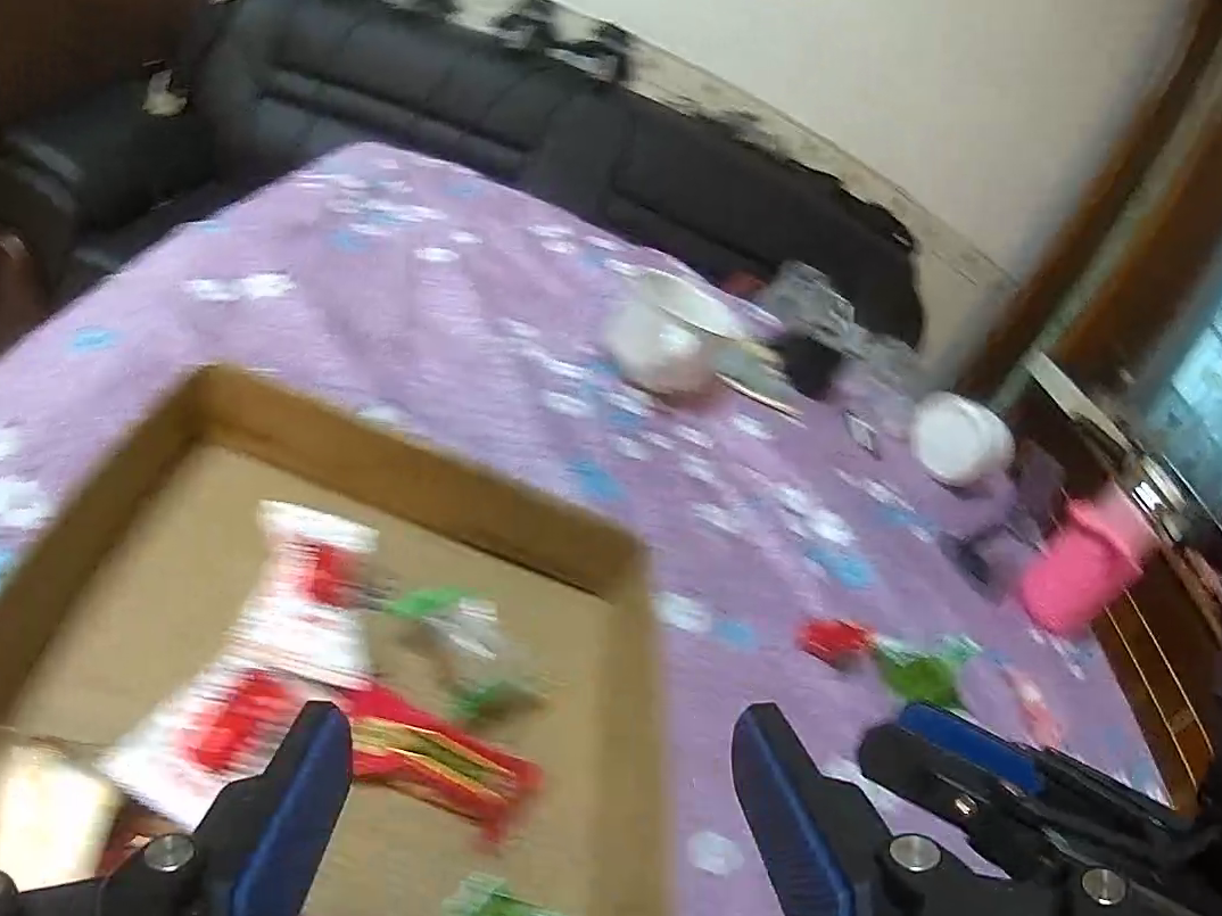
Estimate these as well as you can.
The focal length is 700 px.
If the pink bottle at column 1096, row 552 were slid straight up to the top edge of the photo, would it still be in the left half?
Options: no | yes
no
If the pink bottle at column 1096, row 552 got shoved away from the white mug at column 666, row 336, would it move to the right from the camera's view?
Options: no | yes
yes
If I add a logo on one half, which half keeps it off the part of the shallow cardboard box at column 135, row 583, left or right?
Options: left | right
right
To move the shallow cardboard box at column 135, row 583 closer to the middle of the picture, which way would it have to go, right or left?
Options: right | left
right
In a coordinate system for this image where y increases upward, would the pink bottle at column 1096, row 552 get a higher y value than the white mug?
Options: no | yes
no
